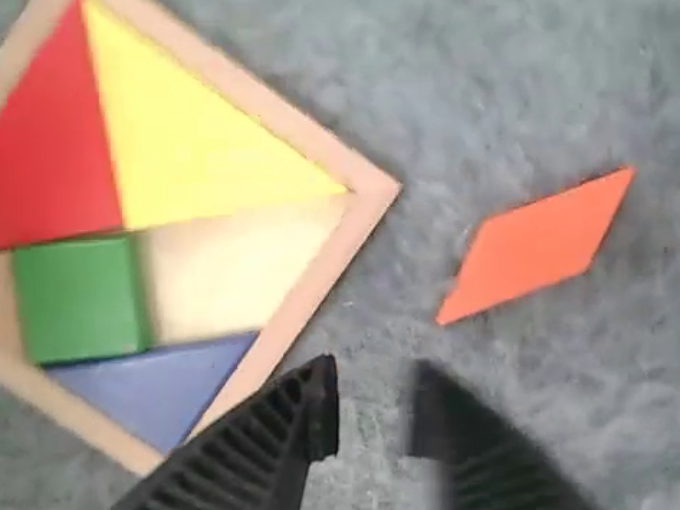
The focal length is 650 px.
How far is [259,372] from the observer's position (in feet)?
0.664

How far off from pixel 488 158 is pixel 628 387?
0.086m

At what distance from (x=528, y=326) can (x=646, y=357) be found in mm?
39

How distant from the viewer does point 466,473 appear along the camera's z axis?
95 millimetres

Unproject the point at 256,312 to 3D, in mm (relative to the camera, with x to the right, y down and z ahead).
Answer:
(-26, 18, 207)

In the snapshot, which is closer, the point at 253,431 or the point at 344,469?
the point at 253,431

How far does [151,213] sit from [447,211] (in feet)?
0.295

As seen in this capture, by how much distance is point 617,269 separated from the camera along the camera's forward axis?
0.652 feet

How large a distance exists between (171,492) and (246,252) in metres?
0.119

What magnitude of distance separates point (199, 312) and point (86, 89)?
7.3 cm

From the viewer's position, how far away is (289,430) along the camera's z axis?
10.7 centimetres

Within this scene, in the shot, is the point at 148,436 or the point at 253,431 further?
the point at 148,436

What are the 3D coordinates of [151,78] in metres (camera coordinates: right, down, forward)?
(-0.055, -0.052, 0.197)

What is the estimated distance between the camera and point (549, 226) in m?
0.194

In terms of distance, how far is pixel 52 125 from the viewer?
20.0 centimetres

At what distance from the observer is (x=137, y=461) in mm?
206

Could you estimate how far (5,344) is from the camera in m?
0.206

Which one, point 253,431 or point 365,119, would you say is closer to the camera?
point 253,431

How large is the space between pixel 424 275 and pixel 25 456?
142mm

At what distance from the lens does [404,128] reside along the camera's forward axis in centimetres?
20.2

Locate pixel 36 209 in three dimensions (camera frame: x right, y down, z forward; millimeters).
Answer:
(-90, -14, 202)
